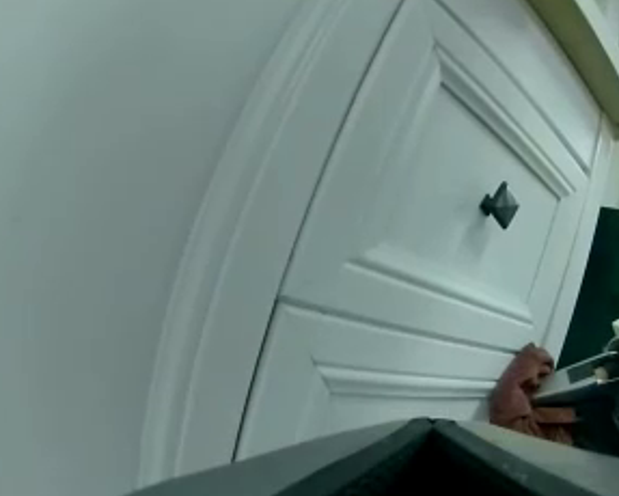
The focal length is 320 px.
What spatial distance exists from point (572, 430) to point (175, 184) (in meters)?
0.374

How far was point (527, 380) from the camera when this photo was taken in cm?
24.4

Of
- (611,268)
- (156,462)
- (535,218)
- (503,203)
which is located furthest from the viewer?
(611,268)

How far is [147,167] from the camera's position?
153mm

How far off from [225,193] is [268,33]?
0.283 ft

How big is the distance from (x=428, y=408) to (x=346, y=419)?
0.077 metres

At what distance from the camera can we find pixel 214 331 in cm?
16.8

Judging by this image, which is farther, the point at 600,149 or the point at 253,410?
the point at 600,149

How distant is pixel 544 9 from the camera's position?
0.214 metres

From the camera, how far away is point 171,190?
158mm

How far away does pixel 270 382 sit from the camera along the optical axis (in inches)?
7.13

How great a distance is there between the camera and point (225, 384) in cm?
17.2

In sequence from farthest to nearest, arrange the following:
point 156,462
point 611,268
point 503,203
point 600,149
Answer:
1. point 611,268
2. point 600,149
3. point 503,203
4. point 156,462

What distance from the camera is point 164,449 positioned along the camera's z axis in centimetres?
16.3

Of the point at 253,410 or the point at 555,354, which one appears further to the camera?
the point at 555,354

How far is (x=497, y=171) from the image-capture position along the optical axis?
22.7 centimetres

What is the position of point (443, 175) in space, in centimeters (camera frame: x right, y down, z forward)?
(9.0, -5.2, 20.9)

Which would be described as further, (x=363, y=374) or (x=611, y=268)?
(x=611, y=268)

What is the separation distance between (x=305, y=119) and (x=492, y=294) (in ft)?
0.661

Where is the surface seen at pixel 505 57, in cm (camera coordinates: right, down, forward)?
(14.9, -16.4, 21.4)

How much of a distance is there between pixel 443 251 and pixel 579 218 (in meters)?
0.213

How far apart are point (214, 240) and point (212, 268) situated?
14 millimetres

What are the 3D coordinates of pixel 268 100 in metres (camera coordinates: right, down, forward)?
(-0.024, -0.075, 0.166)
